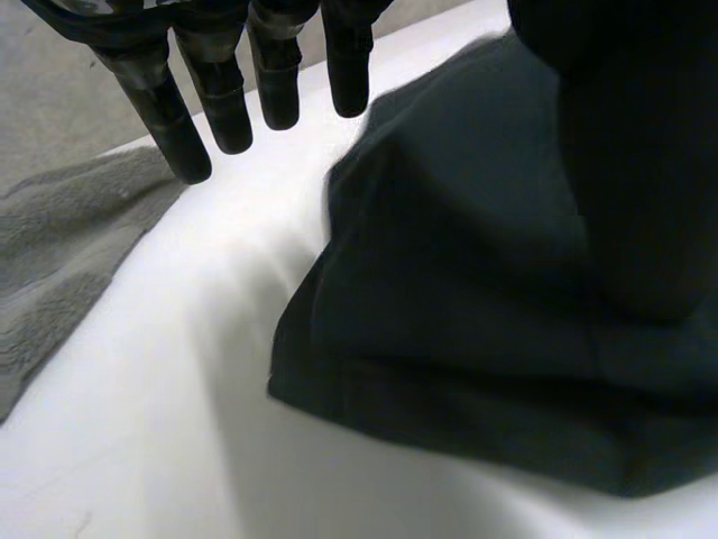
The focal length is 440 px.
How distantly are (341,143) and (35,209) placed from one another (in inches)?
8.56

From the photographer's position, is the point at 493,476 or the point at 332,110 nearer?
the point at 493,476

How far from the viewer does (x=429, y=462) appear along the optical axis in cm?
14.0

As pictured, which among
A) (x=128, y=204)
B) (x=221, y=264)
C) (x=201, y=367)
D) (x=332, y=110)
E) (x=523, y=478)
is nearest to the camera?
(x=523, y=478)

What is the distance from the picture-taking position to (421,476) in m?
0.138

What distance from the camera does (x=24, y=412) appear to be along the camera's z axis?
0.657 feet

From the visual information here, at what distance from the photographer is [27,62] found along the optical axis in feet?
1.705

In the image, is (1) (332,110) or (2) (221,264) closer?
(2) (221,264)

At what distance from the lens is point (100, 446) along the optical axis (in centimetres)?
17.3

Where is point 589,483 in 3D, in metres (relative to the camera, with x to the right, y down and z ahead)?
(0.066, 0.060, 0.125)

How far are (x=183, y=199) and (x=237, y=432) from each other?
0.778 ft

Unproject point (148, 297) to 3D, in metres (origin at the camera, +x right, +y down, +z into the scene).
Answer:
(-0.119, 0.013, 0.248)

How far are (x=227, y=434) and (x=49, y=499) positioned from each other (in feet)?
0.221

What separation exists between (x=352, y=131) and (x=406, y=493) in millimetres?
302

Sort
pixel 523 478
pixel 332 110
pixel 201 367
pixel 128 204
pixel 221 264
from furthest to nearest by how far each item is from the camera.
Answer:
pixel 332 110
pixel 128 204
pixel 221 264
pixel 201 367
pixel 523 478

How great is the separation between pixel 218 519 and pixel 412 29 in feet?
2.339

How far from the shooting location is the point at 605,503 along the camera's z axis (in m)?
0.122

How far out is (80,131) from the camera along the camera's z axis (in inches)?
22.55

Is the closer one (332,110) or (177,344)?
(177,344)

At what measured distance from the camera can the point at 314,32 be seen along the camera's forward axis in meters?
0.644

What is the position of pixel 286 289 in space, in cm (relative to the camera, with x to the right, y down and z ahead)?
(-3.7, 0.8, 22.1)

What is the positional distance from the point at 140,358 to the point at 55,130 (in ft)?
1.665

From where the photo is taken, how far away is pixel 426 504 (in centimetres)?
13.2
